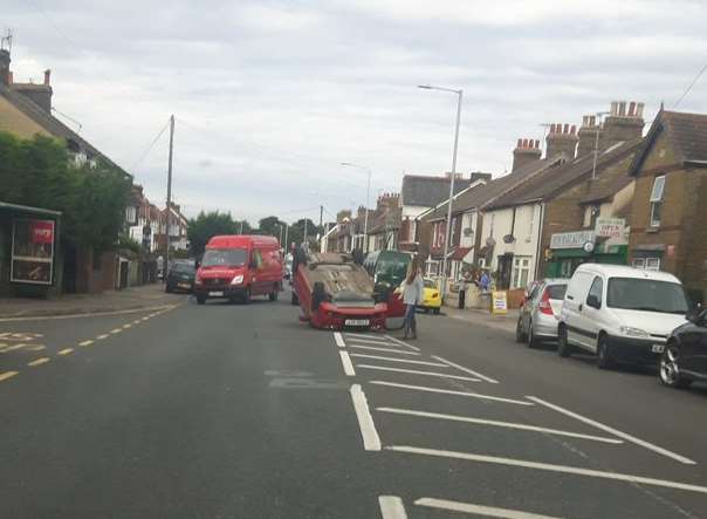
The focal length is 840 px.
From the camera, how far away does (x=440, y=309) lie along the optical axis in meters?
37.3

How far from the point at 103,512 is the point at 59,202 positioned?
81.1 ft

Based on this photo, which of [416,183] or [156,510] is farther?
[416,183]

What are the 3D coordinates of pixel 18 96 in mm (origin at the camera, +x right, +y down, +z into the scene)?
(-17482, -8482, 43750)

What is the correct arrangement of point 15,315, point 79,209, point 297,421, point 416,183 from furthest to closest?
1. point 416,183
2. point 79,209
3. point 15,315
4. point 297,421

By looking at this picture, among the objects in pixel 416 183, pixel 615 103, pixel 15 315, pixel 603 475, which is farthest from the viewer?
pixel 416 183

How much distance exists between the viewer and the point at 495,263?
157ft

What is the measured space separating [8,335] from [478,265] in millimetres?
37969

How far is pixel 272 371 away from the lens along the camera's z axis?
459 inches

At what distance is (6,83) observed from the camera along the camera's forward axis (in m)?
45.3

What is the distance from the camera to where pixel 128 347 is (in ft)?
48.1

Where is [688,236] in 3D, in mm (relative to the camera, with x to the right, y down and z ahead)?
(10695, -747, 26766)

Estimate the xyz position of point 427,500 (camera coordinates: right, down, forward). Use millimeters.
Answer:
(482, 1562, 5438)

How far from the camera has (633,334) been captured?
15.1 metres

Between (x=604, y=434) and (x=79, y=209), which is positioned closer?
(x=604, y=434)

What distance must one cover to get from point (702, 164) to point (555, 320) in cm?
1046

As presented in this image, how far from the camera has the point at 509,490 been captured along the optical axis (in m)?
5.82

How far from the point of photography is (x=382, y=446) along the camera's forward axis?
699cm

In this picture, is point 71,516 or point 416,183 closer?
point 71,516

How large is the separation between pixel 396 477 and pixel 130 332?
13043mm

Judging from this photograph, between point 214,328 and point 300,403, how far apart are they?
11.0 meters

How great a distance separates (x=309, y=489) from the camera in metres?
5.63

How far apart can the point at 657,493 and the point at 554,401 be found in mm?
4434
